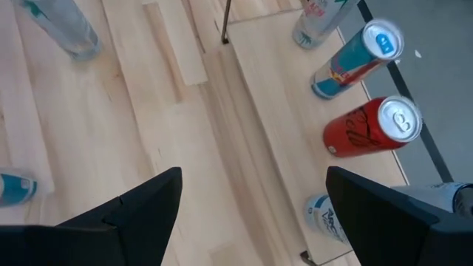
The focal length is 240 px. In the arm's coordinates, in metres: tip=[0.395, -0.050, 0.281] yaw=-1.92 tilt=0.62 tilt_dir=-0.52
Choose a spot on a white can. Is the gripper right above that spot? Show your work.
White can: at (322, 222)
Going straight down, the gripper lands at: (218, 190)
Gap right in the image ≈ 0.127 m
Gap up in the image ≈ -0.041 m
Image right, in the arm's axes = (cos(yaw), sin(yaw)) = (cos(-1.92), sin(-1.92)) = (-0.342, -0.940)
Image up, in the arm's axes = (-sin(yaw), cos(yaw)) = (0.940, -0.342)
Move = gap right × image right + gap up × image up = 0.127 × (-0.342, -0.940) + (-0.041) × (0.940, -0.342) = (-0.082, -0.105) m
New position = tip + move = (0.395, -0.050) + (-0.082, -0.105) = (0.313, -0.155) m
Distance to move = √((-0.082)² + (-0.105)²) = 0.133 m
Lined up (within 0.02 m)? 0.133 ≥ 0.02, so no
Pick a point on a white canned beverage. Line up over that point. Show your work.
White canned beverage: at (324, 13)
Going straight down, the gripper lands at: (218, 190)
Gap right in the image ≈ 0.133 m
Gap up in the image ≈ 0.238 m
Image right, in the arm's axes = (cos(yaw), sin(yaw)) = (cos(-1.92), sin(-1.92)) = (-0.342, -0.940)
Image up, in the arm's axes = (-sin(yaw), cos(yaw)) = (0.940, -0.342)
Move = gap right × image right + gap up × image up = 0.133 × (-0.342, -0.940) + 0.238 × (0.940, -0.342) = (0.178, -0.206) m
New position = tip + move = (0.395, -0.050) + (0.178, -0.206) = (0.573, -0.256) m
Distance to move = √(0.178² + (-0.206)²) = 0.272 m
Lined up before the move (within 0.02 m)? 0.272 ≥ 0.02, so no
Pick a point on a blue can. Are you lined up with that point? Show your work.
Blue can: at (373, 48)
Going straight down, the gripper lands at: (218, 190)
Gap right in the image ≈ 0.162 m
Gap up in the image ≈ 0.155 m
Image right, in the arm's axes = (cos(yaw), sin(yaw)) = (cos(-1.92), sin(-1.92)) = (-0.342, -0.940)
Image up, in the arm's axes = (-sin(yaw), cos(yaw)) = (0.940, -0.342)
Move = gap right × image right + gap up × image up = 0.162 × (-0.342, -0.940) + 0.155 × (0.940, -0.342) = (0.090, -0.205) m
New position = tip + move = (0.395, -0.050) + (0.090, -0.205) = (0.485, -0.255) m
Distance to move = √(0.090² + (-0.205)²) = 0.224 m
Lined up (within 0.02 m)? 0.224 ≥ 0.02, so no
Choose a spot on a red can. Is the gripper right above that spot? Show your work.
Red can: at (380, 126)
Going straight down, the gripper lands at: (218, 190)
Gap right in the image ≈ 0.168 m
Gap up in the image ≈ 0.067 m
Image right, in the arm's axes = (cos(yaw), sin(yaw)) = (cos(-1.92), sin(-1.92)) = (-0.342, -0.940)
Image up, in the arm's axes = (-sin(yaw), cos(yaw)) = (0.940, -0.342)
Move = gap right × image right + gap up × image up = 0.168 × (-0.342, -0.940) + 0.067 × (0.940, -0.342) = (0.006, -0.181) m
New position = tip + move = (0.395, -0.050) + (0.006, -0.181) = (0.401, -0.231) m
Distance to move = √(0.006² + (-0.181)²) = 0.181 m
Lined up (within 0.02 m)? 0.181 ≥ 0.02, so no
